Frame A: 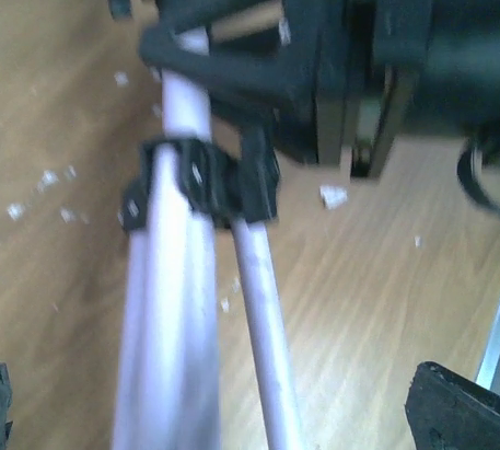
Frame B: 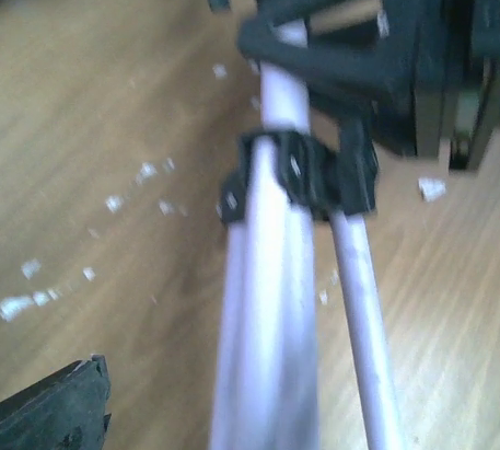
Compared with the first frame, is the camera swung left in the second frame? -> Yes.
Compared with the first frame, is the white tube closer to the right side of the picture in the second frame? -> Yes.
